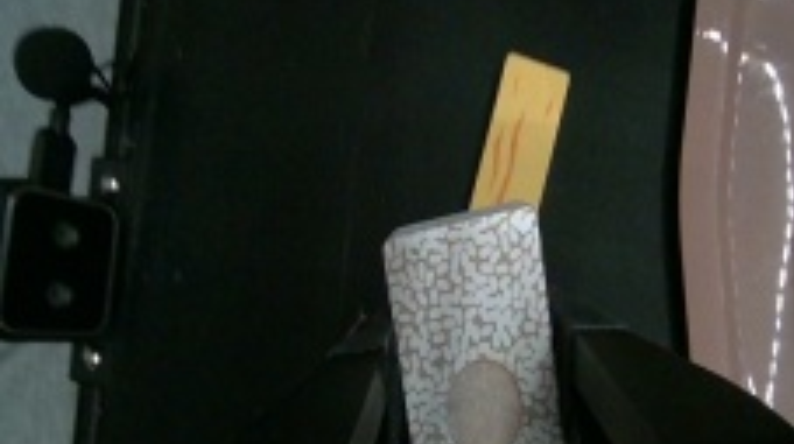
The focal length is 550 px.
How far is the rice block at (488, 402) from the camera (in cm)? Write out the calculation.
Physical span ≈ 3.2 cm
Edges: (409, 414), (554, 393)
Apparent span = √((554 − 409)² + (414 − 393)²) = 147 px
Depth = focal length × physical span / apparent span = 550 × 3.2 / 147 = 12.0 cm
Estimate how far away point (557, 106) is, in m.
0.237
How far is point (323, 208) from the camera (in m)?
0.265
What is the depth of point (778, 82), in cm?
21.9
